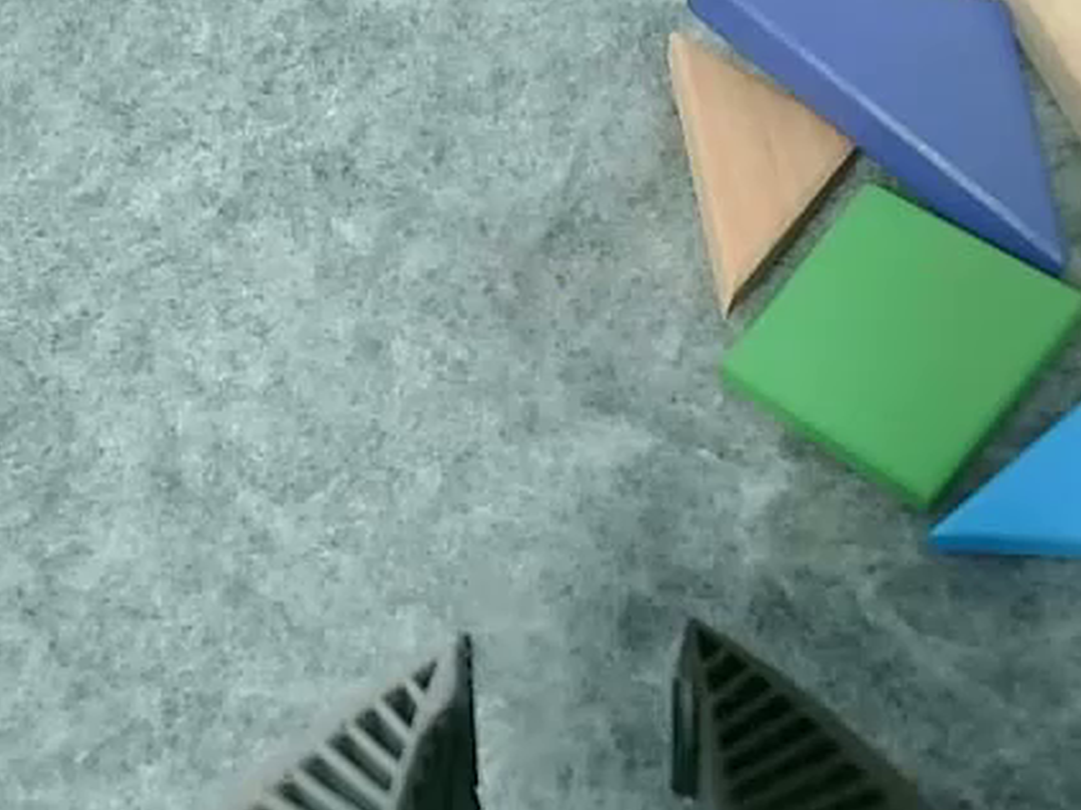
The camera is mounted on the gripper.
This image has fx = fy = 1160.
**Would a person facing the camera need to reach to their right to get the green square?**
no

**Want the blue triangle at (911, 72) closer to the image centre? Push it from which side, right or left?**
right

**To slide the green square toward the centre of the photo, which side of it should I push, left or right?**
right

